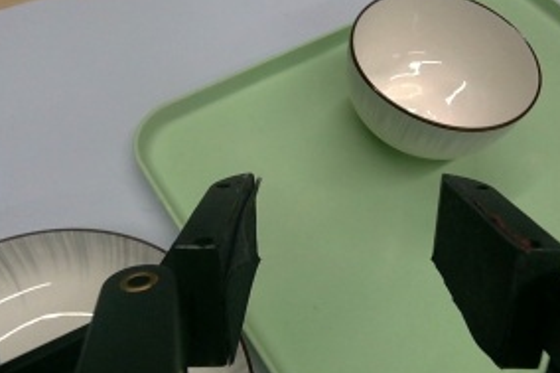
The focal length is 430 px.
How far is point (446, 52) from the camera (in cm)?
29.6
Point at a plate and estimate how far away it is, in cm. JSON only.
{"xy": [8, 297], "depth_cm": 21.1}
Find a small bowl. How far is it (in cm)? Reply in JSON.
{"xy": [442, 62], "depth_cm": 29.8}
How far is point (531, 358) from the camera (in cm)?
7.7
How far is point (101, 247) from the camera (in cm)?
21.5
